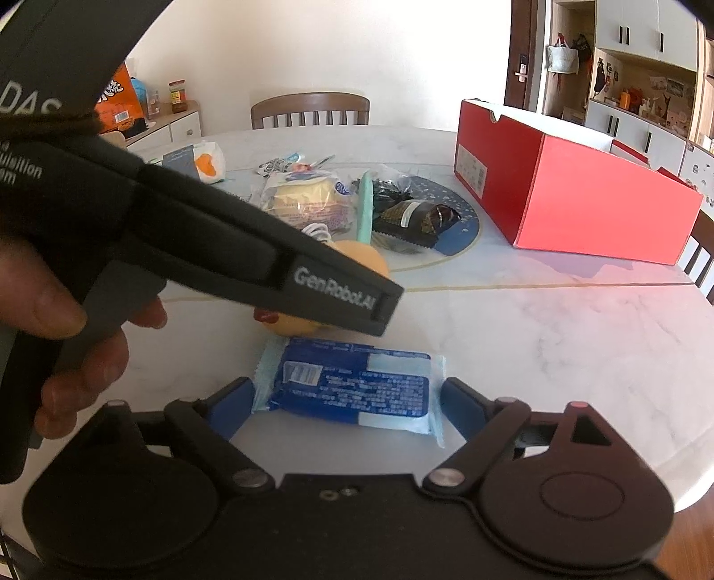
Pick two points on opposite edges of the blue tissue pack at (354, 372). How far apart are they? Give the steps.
Real span ~ 3.6 cm
Edges: (346, 422), (360, 344)
Span in the image = sqrt((360 - 346)**2 + (422 - 344)**2) = 79 px
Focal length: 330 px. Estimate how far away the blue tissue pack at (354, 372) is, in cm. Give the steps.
Depth = focal length * real span / span in the image = 330 * 3.6 / 79 = 15.0 cm
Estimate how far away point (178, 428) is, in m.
0.070
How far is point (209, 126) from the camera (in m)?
1.153
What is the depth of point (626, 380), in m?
0.159
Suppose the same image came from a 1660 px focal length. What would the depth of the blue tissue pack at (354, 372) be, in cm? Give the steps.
Depth = focal length * real span / span in the image = 1660 * 3.6 / 79 = 75.6 cm
